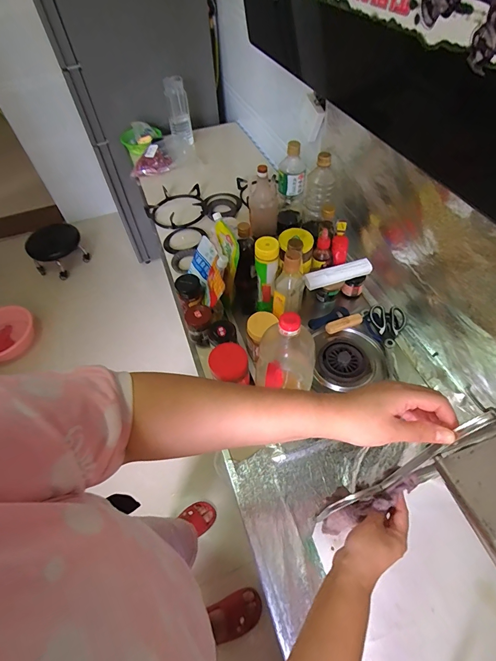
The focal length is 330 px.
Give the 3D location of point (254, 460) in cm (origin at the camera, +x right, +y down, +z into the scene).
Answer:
(1.3, 26.1, 67.2)

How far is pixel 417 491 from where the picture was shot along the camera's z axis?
1.860 feet

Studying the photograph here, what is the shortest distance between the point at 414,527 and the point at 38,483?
56.8 centimetres

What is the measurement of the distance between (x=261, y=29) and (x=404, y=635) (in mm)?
1569

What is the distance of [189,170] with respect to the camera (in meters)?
1.305

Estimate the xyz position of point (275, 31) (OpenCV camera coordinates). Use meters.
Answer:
(0.094, -1.020, 1.141)

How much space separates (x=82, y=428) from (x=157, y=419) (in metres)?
0.075

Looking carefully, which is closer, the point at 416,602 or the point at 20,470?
the point at 20,470

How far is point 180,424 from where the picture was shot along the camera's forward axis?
0.344 metres

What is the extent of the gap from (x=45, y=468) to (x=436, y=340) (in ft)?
2.668

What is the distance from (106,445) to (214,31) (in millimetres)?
1705

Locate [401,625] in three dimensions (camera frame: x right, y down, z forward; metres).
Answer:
(0.226, 0.435, 0.492)

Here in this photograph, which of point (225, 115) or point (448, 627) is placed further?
point (225, 115)

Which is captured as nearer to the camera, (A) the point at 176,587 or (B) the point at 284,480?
(A) the point at 176,587

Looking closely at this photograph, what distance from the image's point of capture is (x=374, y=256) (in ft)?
3.040

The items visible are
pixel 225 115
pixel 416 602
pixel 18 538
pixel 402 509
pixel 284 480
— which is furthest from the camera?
pixel 225 115

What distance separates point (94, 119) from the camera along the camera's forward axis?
4.502ft

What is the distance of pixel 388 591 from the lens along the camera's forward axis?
0.516 m

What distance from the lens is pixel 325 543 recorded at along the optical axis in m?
0.554

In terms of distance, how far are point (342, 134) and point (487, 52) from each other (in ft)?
2.241

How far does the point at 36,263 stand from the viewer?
198.0cm

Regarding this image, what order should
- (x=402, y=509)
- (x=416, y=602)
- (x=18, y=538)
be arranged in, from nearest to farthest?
(x=18, y=538)
(x=402, y=509)
(x=416, y=602)

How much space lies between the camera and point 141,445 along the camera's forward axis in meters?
0.342
